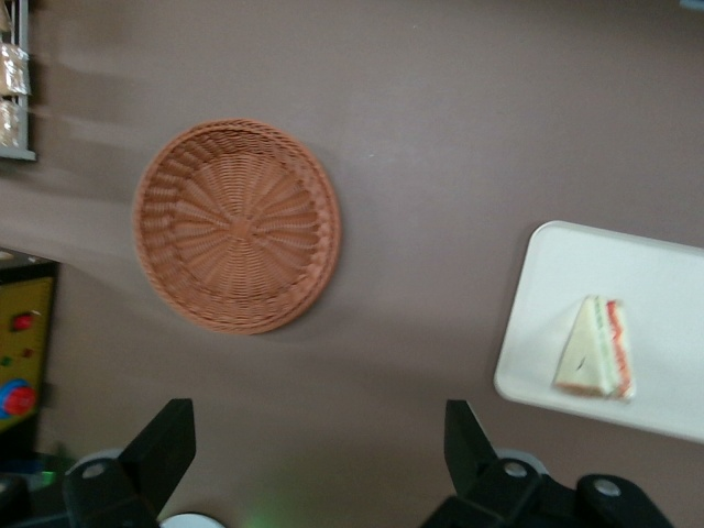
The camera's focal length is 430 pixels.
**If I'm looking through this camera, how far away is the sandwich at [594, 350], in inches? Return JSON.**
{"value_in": 21.5}

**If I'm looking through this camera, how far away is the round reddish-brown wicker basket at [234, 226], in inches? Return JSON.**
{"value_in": 24.5}

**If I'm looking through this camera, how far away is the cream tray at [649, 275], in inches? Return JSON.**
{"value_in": 23.3}

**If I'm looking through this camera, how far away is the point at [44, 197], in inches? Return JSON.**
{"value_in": 25.8}

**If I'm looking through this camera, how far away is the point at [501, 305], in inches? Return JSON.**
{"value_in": 24.3}

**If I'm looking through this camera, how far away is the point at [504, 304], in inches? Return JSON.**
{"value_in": 24.3}

